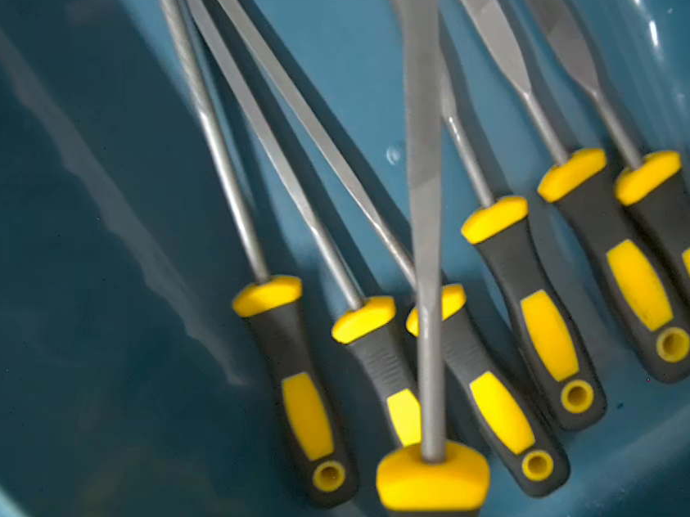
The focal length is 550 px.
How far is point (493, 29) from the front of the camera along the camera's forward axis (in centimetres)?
12.6

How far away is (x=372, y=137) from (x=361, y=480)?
8.7cm

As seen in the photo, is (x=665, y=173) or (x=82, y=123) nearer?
(x=665, y=173)

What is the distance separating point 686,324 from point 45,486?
5.44 inches

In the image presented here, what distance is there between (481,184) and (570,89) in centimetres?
3.0

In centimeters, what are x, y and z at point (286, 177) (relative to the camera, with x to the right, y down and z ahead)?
(-1.3, -1.8, 13.9)

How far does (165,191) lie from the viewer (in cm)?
14.6

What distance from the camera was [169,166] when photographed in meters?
0.145

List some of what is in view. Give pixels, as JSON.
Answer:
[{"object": "file", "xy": [420, 200]}]

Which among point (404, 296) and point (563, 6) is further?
point (404, 296)

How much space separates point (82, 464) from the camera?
0.357 ft

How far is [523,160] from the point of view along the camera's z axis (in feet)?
0.438

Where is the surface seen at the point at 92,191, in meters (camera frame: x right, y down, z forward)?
(-0.057, -0.014, 0.144)

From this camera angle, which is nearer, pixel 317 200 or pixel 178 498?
pixel 178 498

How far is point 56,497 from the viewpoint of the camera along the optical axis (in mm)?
101

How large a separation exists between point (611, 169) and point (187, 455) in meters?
0.118

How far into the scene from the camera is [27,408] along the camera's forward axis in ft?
0.346

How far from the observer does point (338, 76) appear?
13.6 cm
